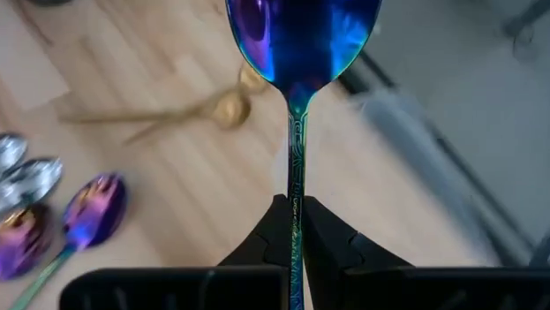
So how far is the surface at <188, 116> from the surface at <272, 216> in centimetres? Digits only. 23.2
depth check: the surface at <369, 177> beyond the surface at <395, 79>? Yes or no? no
is the surface at <402, 128> closer than 60 cm to the camera
Yes or no? yes
What's the depth to the surface at <272, 216> in centimetres? Digits only. 8.6
